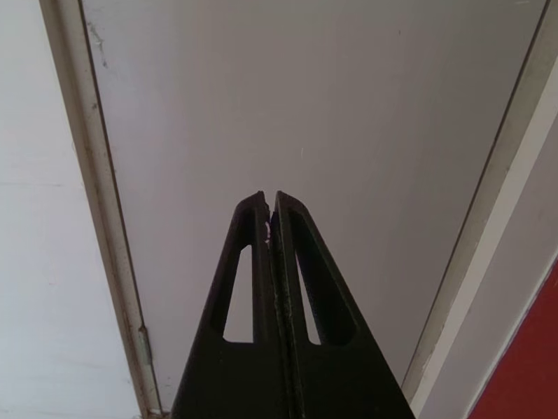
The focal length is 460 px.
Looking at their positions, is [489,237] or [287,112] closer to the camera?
[287,112]

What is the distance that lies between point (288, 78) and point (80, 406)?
2.664 feet

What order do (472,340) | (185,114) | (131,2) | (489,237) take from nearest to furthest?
(131,2) → (185,114) → (489,237) → (472,340)

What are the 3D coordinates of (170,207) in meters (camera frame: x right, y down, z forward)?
(-0.158, -0.002, 0.657)

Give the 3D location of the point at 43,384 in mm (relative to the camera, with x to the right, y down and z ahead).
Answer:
(-484, 359, 880)

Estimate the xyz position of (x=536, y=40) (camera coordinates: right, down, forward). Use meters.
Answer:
(0.278, -0.183, 0.536)

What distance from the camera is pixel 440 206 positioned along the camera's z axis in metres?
0.663

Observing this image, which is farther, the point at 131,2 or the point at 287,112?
the point at 287,112

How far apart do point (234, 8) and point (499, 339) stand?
64.7 cm

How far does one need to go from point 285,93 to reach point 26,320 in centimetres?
59.9

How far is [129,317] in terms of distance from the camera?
0.798m

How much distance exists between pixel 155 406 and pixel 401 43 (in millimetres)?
863

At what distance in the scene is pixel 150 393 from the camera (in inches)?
37.17

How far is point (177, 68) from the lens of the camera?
0.539 m

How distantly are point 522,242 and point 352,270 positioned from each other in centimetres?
23.3

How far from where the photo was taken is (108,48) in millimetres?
523

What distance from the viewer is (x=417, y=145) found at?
0.607 m

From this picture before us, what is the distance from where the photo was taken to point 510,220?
63.5cm

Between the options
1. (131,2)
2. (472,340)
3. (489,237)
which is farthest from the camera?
(472,340)

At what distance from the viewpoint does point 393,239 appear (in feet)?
2.287

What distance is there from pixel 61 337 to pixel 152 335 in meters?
0.164

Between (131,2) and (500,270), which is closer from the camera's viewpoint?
(131,2)

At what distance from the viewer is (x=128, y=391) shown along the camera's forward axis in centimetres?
89.0
